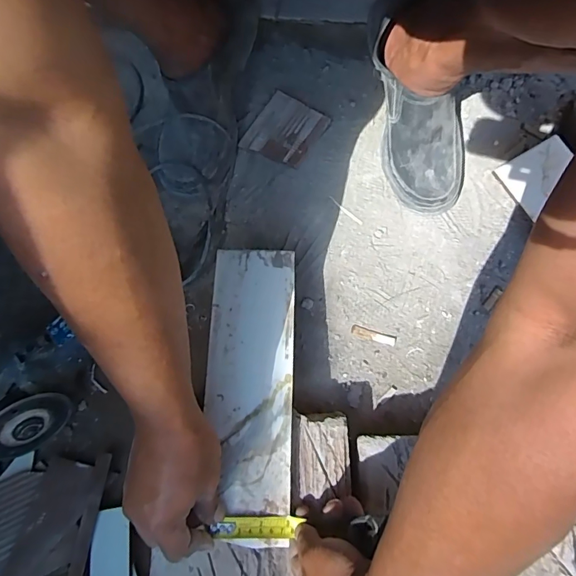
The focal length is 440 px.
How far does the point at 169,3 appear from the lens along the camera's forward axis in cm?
46.3

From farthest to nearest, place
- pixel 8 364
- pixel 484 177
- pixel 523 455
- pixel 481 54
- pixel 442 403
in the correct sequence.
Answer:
pixel 484 177 > pixel 8 364 > pixel 481 54 > pixel 442 403 > pixel 523 455

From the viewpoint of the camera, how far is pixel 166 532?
35.1 centimetres

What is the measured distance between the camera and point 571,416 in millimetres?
180

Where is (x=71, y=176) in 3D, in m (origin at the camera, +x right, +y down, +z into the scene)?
(-0.116, -0.060, 0.233)

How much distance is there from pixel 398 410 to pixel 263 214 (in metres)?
0.30

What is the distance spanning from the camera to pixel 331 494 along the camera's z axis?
434 mm

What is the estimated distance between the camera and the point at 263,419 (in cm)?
44.6

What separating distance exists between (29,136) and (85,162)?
0.03 m

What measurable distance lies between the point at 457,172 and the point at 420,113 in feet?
0.33

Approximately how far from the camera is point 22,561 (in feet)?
1.54

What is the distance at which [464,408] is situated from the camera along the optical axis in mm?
225

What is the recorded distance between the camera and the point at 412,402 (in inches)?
20.68

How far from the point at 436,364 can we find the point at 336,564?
11.16 inches

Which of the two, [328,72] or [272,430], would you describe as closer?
[272,430]

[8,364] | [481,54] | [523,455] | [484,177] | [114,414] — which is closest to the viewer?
[523,455]

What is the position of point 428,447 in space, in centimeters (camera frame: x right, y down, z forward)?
(7.8, 8.9, 24.2)

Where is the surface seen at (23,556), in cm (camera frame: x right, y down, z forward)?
(-28.6, 29.0, 47.0)

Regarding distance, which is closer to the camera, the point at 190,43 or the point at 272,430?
the point at 272,430

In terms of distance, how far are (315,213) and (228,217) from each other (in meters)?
0.12

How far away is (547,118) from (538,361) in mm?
543

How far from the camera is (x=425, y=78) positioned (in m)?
0.48

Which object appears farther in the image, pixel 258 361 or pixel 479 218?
pixel 479 218
